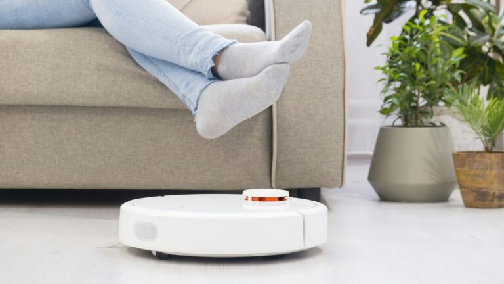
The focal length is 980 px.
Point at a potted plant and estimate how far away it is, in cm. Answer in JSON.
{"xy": [413, 106], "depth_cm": 266.9}
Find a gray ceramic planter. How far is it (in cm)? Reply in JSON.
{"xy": [413, 164], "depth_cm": 257.1}
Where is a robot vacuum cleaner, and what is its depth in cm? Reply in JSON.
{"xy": [223, 225], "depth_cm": 180.6}
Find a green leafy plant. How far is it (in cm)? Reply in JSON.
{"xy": [419, 70], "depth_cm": 259.1}
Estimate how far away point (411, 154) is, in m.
2.58
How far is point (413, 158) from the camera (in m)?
2.58
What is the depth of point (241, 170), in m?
2.40
